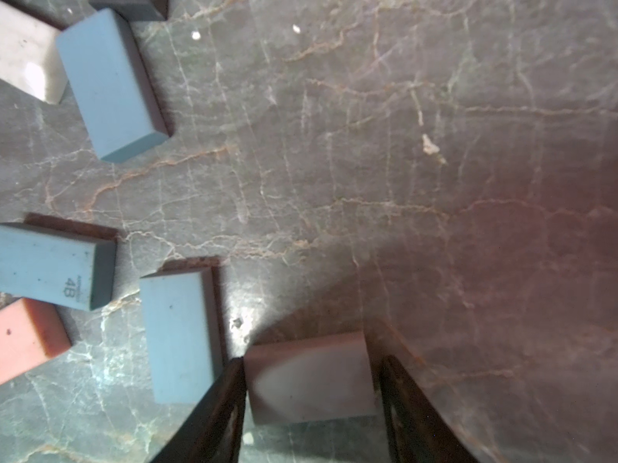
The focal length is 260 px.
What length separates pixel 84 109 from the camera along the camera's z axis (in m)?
0.095

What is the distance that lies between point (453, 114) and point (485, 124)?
0.44 inches

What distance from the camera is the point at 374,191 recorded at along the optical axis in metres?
0.094

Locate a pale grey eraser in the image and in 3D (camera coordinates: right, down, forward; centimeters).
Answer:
[307,384], at (-0.1, 5.0, 9.1)

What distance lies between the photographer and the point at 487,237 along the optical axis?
9.1cm

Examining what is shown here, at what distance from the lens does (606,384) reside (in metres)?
0.089

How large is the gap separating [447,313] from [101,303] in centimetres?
13.2

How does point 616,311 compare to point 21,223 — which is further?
point 21,223

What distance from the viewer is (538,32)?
8.5cm

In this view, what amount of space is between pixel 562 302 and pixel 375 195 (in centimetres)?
7.3

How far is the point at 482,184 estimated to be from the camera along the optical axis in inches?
3.55

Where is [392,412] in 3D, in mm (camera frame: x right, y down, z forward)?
(27, 54, 84)

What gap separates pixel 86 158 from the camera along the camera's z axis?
10.6cm

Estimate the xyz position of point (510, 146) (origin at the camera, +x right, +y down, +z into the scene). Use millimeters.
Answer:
(70, -27, 88)

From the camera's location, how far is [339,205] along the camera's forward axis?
9.6cm
